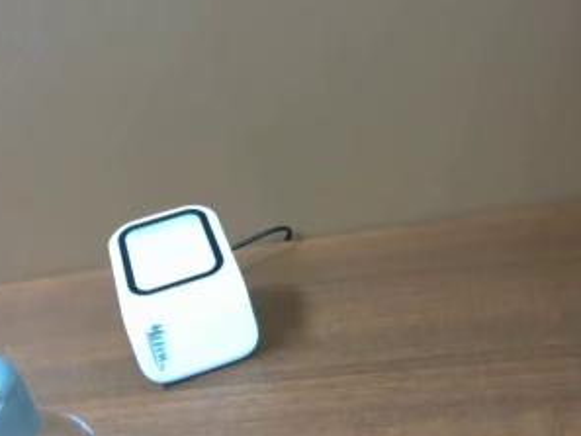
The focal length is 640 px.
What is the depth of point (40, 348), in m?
0.55
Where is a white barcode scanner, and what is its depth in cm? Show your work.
Pixel: (186, 307)
Endpoints: (122, 312), (239, 273)
Span in the image = √((239 - 122)² + (312 - 273)²) = 123 px
True span ≈ 8.7 cm
Depth = focal length · true span / span in the image = 640 · 8.7 / 123 = 45.3 cm
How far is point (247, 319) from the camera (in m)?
0.46
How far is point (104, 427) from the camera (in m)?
0.43
